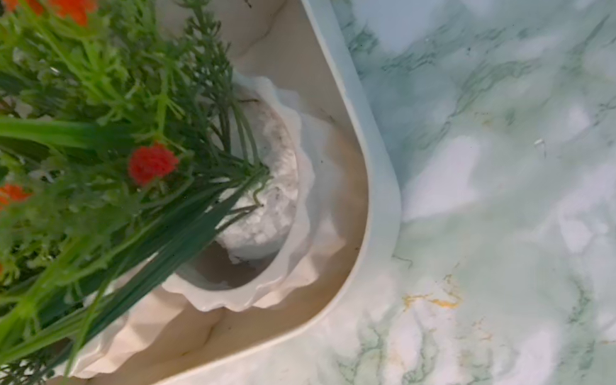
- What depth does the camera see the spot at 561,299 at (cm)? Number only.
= 20.2
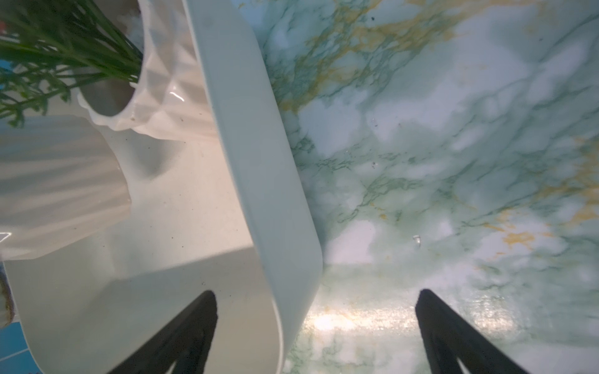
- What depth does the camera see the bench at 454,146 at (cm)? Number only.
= 12.6
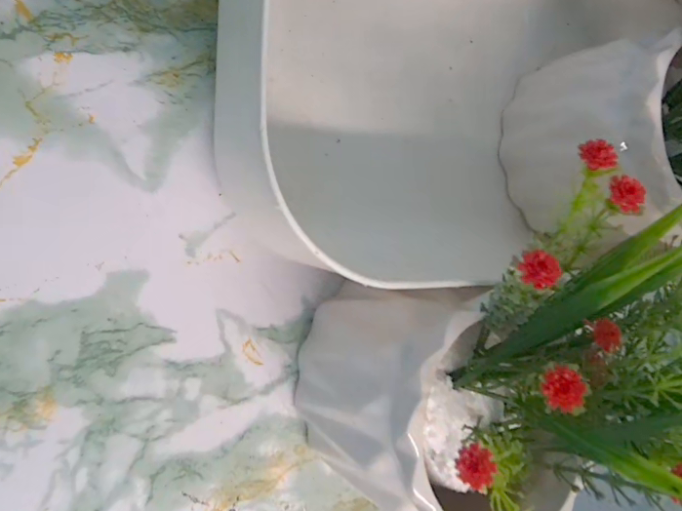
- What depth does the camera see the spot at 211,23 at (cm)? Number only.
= 26.6
